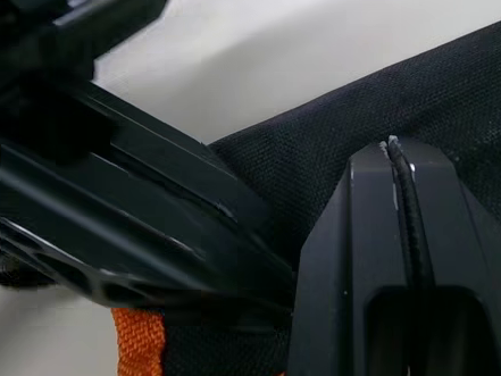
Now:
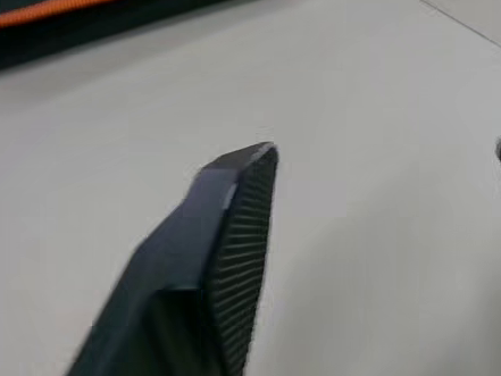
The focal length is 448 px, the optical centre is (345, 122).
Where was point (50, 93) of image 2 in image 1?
out of view
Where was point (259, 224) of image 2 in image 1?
on the gripper
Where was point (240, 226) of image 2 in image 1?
on the gripper
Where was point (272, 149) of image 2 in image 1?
on the gripper
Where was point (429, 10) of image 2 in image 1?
out of view
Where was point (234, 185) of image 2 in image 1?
on the gripper
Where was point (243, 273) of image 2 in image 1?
on the gripper
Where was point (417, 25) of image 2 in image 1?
out of view
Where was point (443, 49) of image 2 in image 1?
out of view
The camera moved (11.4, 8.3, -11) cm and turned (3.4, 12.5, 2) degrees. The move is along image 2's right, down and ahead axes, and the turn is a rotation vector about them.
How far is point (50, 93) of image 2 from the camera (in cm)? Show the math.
Same point in image 1: out of view, so can't triangulate
Depth ~ 18.3 cm
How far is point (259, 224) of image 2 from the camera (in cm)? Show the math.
Same point in image 1: it moves with the camera, so can't triangulate
Depth ~ 8.1 cm
